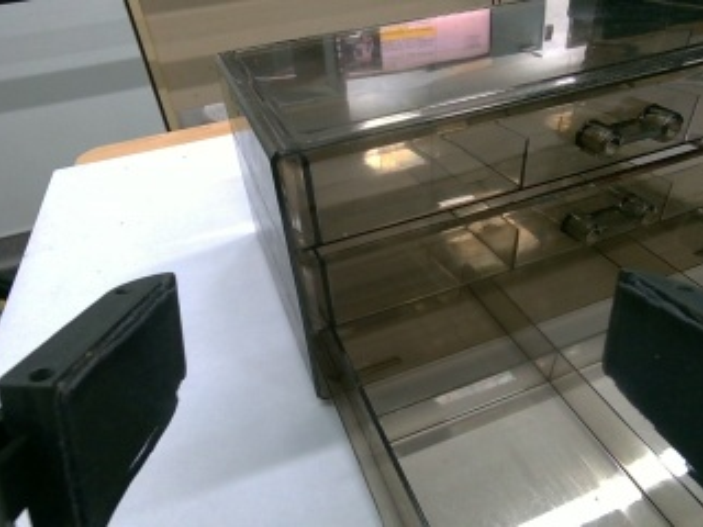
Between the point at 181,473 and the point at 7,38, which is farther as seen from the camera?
the point at 7,38

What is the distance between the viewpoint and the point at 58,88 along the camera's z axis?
115.4 cm

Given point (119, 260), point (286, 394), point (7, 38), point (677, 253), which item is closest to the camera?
point (286, 394)

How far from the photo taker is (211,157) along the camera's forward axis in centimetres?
37.7

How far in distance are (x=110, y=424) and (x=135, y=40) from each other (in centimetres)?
133.6

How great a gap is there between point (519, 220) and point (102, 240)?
0.245 metres

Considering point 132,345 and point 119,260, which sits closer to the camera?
point 132,345

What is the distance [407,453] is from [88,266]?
20.9 cm

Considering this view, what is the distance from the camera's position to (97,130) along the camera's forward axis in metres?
1.237

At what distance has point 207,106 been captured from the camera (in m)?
1.334

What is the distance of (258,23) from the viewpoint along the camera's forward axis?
1.256m

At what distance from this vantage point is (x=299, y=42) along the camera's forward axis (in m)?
0.232

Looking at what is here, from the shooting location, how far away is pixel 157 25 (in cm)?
118.4

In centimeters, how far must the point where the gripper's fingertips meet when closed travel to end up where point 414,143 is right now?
5.0

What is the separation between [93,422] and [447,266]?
12.9 cm

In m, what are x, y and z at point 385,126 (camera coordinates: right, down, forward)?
(0.010, -0.039, 0.135)

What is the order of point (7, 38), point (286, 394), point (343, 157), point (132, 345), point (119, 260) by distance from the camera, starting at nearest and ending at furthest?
point (132, 345)
point (343, 157)
point (286, 394)
point (119, 260)
point (7, 38)

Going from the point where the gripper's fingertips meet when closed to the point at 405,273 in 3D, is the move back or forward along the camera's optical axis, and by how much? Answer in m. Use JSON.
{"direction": "forward", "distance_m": 0.050}

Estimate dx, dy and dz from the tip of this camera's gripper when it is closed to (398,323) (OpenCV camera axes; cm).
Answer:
(1.0, 1.5, 6.4)

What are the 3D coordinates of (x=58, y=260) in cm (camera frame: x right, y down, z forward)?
(-17.3, -0.2, 27.6)

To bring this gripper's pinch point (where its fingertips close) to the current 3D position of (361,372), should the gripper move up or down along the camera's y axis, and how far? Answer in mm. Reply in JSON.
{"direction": "down", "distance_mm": 35}

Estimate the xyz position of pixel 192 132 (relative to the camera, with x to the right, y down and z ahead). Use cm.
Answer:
(-15.7, -12.8, 46.4)

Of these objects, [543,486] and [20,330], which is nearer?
[543,486]

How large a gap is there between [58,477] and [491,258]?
14.9cm

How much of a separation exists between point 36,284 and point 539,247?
25.8 cm

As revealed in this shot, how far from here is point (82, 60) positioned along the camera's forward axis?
1.141 m

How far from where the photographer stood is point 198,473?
166mm
